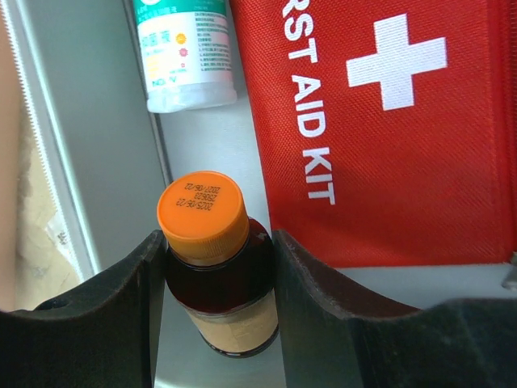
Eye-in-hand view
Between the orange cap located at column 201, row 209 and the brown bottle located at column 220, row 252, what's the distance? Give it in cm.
About 1.6cm.
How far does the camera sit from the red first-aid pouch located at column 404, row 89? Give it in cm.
About 14.3cm.
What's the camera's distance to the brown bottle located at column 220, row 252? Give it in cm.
About 11.8cm.
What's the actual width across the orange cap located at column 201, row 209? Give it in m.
About 0.028m.
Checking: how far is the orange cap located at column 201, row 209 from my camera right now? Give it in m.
About 0.118m.
